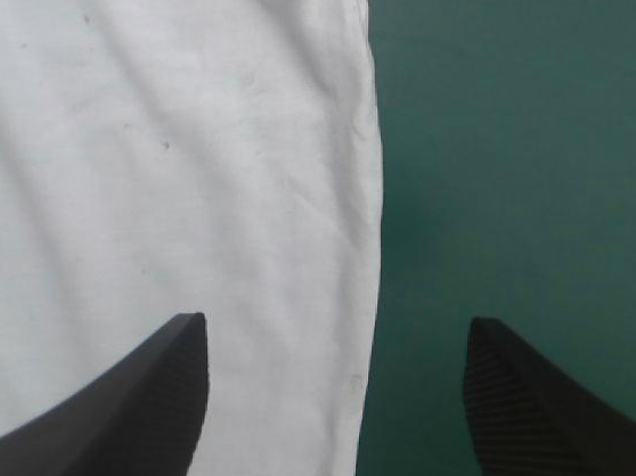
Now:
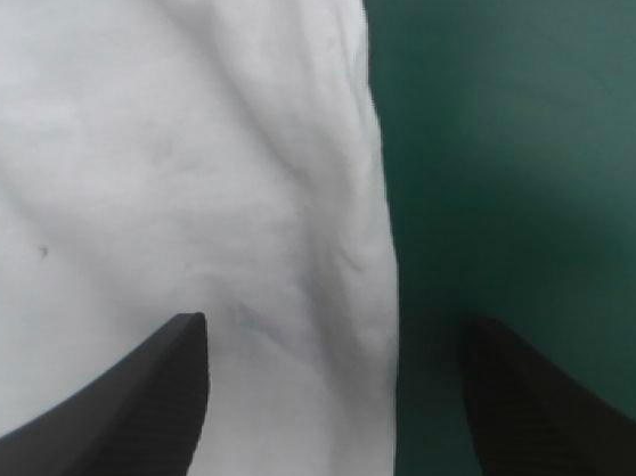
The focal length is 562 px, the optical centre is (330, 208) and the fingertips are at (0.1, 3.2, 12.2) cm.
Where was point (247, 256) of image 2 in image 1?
[294, 146]
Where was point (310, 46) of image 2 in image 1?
[344, 9]
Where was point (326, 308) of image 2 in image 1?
[340, 173]
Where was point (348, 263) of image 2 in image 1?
[357, 135]
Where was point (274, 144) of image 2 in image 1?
[316, 71]
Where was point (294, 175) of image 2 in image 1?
[325, 92]
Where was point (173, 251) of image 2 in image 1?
[250, 142]
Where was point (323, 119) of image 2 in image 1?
[346, 53]
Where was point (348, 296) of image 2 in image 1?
[356, 157]
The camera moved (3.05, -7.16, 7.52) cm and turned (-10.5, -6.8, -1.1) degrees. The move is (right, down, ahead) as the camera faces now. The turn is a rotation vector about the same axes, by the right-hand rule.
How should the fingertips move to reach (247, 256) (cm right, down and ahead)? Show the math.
Same point in image 1: (294, 146)
Lens distortion: small
Corrected for the turn = (294, 146) rotated by (10.5, 6.8, 1.1) degrees = (363, 38)
Parallax in y = 38 - 256 = -218 px
Pixels from centre = 38 - 208 = -170 px
Depth = (focal length * move down - pixels from centre * move ahead) / parallax = (562 * (-7.16) - (-170) * 7.52) / (-218) = (-4023.92 - (-1278.4)) / (-218) = -2745.52 / (-218) = 12.6 cm
Right of the camera = (x - centre x) * depth / focal length = (247 - 330) * 12.6 / 562 = -1.9 cm
Down from the camera = (y - centre y) * depth / focal length = (256 - 208) * 12.6 / 562 = 1.1 cm
Offset = (right, down, depth) - fingertips = (-1.9, 1.1, 12.6) - (0.1, 3.2, 12.2) = (-2.0, -2.1, 0.4) cm
Would the fingertips close on that exact spot? no
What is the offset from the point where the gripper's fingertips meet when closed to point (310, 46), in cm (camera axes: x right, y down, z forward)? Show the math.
Same point in image 1: (344, 9)
Lens distortion: small
Corrected for the turn = (344, 9) rotated by (10.5, 6.8, 1.1) degrees = (421, -119)
Parallax in y = -119 - 46 = -165 px
Pixels from centre = -119 - 208 = -327 px
Depth = (focal length * move down - pixels from centre * move ahead) / parallax = (562 * (-7.16) - (-327) * 7.52) / (-165) = (-4023.92 - (-2459.04)) / (-165) = -1564.88 / (-165) = 9.5 cm
Right of the camera = (x - centre x) * depth / focal length = (310 - 330) * 9.5 / 562 = -0.3 cm
Down from the camera = (y - centre y) * depth / focal length = (46 - 208) * 9.5 / 562 = -2.7 cm
Offset = (right, down, depth) - fingertips = (-0.3, -2.7, 9.5) - (0.1, 3.2, 12.2) = (-0.4, -5.9, -2.7) cm
Would the fingertips close on that exact spot? no
